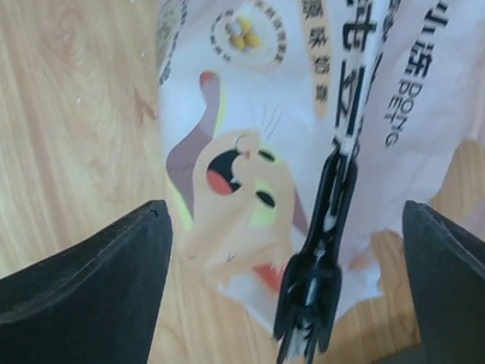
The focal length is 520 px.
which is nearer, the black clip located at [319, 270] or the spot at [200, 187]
black clip located at [319, 270]
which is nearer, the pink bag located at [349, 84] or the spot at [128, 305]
spot at [128, 305]
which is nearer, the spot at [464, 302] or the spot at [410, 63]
spot at [464, 302]
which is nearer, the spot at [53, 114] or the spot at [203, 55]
spot at [203, 55]
